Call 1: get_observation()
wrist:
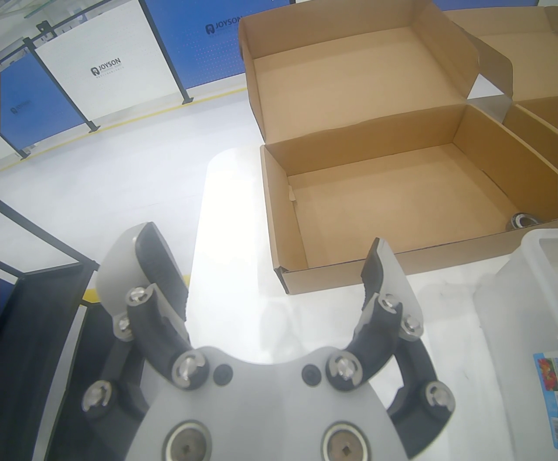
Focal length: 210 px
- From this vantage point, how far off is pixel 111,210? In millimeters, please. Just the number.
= 1639
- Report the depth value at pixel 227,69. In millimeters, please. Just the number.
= 2426
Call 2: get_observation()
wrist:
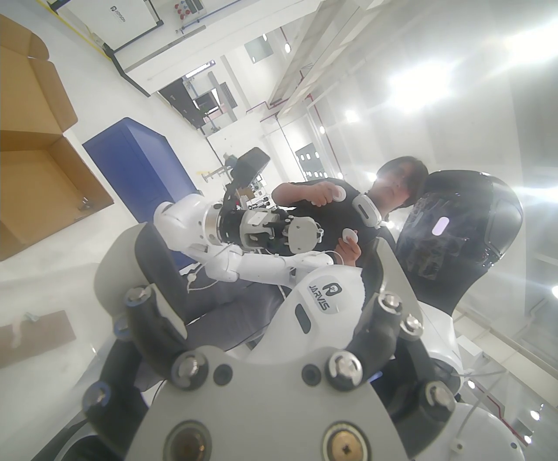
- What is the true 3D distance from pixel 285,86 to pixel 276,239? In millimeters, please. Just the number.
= 7382
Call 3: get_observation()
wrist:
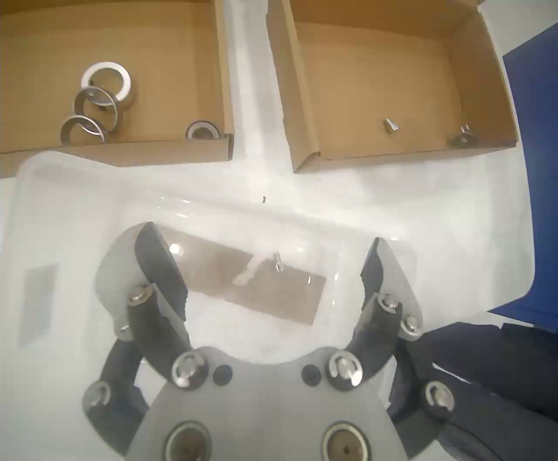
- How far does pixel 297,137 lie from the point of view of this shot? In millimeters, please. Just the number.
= 221
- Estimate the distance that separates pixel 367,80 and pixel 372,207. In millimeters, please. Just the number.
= 179
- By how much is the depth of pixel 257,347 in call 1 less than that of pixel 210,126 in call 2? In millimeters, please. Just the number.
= 5852
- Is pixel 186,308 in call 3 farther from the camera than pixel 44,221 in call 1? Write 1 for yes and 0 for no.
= 0
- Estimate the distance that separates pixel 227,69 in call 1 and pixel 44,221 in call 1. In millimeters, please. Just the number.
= 2517
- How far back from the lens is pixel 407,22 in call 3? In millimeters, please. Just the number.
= 281
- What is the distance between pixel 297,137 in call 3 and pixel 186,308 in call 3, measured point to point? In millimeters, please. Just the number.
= 221
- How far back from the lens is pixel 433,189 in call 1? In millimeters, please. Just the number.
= 288
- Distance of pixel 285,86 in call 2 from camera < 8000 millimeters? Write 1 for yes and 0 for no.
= 1
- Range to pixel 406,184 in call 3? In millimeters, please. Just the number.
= 295
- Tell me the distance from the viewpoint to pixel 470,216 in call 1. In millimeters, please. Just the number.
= 254
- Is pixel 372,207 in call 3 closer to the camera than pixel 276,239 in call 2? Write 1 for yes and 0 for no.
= 1
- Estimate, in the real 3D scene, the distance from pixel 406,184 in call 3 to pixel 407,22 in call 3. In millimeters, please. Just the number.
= 243
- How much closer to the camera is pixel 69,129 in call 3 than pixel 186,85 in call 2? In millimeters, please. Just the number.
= 4997
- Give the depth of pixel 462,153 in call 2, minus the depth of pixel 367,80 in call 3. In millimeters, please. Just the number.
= 3220
